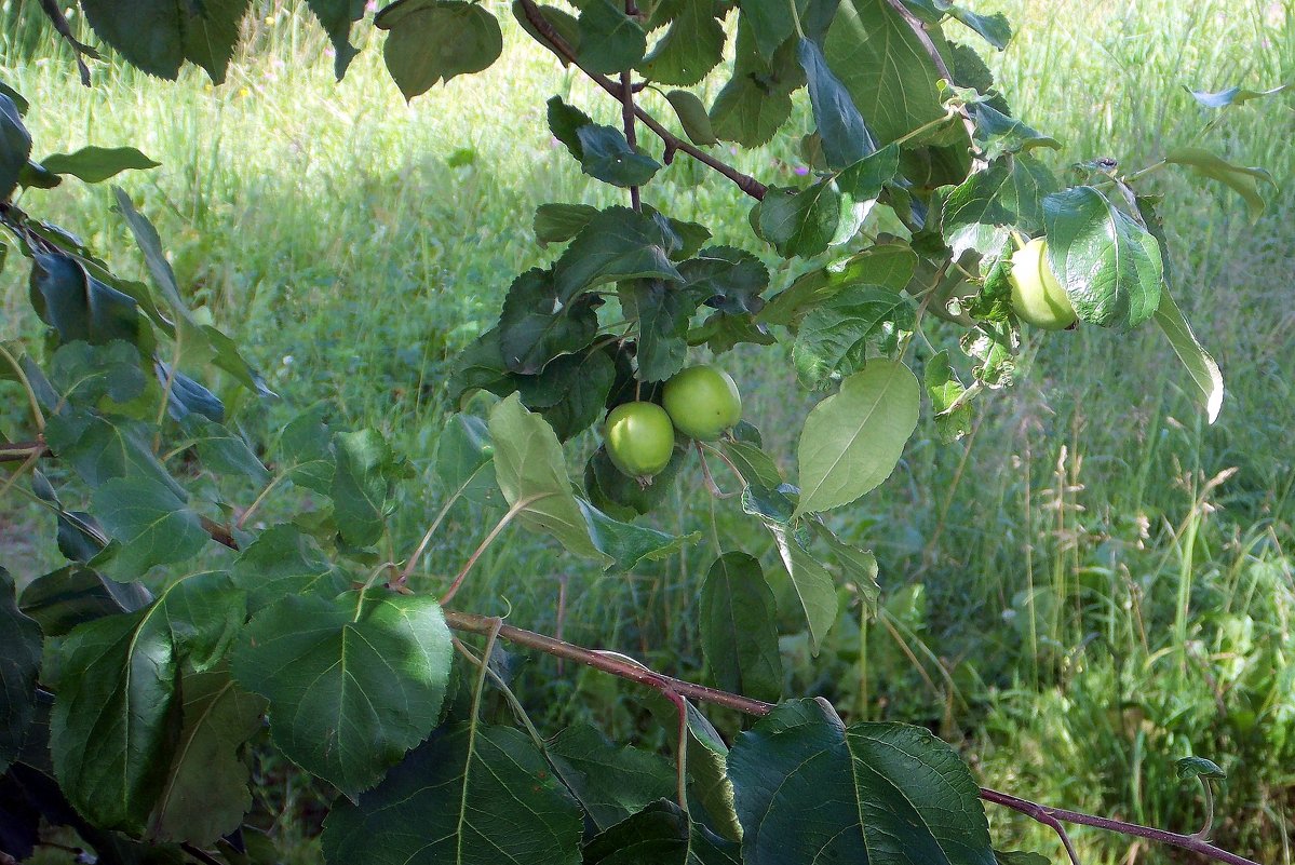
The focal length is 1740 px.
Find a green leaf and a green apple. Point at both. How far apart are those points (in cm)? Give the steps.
Green leaf: at (134, 697), depth ≈ 69.2 cm
Green apple: at (1039, 288), depth ≈ 67.4 cm
Offset across the image ≈ 39.1 cm
Depth offset = 69.2 − 67.4 = 1.8 cm
Total distance = √(offset across the image² + depth offset²) = √(39.1² + 1.8²) = 39.1 cm
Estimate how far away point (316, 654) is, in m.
0.646
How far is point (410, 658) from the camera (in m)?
0.648
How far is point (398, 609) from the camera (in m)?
0.663
